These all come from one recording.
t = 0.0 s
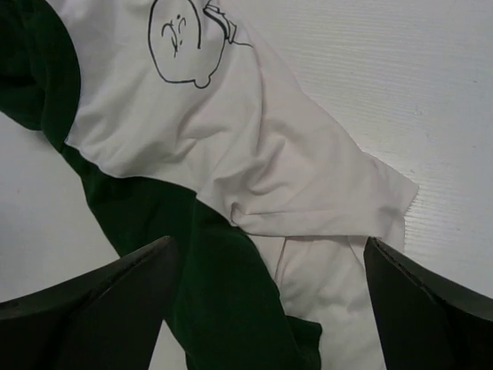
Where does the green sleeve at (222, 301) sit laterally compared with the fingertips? left: 4.3 cm
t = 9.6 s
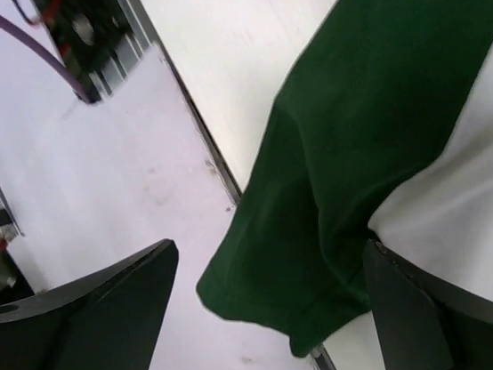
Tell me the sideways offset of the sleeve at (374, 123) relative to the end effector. right: 4.6 cm
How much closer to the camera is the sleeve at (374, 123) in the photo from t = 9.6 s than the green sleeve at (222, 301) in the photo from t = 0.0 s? 11.9 cm
